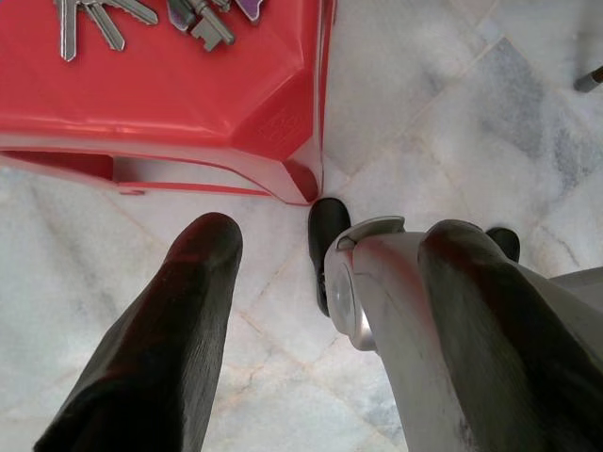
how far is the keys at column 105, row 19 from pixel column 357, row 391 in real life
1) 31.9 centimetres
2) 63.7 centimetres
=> 2
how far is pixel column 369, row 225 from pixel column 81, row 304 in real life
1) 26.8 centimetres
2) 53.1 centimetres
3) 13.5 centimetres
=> 2
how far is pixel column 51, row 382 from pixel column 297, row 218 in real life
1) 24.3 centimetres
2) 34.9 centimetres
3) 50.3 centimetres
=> 3
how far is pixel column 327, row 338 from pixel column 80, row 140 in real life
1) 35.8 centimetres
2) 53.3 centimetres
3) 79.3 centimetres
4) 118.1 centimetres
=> 2
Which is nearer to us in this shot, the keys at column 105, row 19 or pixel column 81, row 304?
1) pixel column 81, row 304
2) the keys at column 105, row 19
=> 2
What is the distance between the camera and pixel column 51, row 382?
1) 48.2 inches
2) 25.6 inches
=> 2
